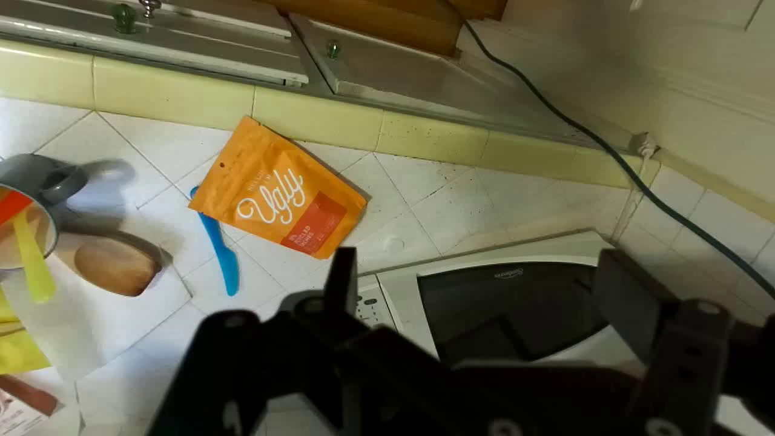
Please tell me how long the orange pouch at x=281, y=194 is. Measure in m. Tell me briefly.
Best guess, 0.191 meters.
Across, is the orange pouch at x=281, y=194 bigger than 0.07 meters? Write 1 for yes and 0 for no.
1
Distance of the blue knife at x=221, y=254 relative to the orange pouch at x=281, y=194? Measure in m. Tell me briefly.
~0.145 meters
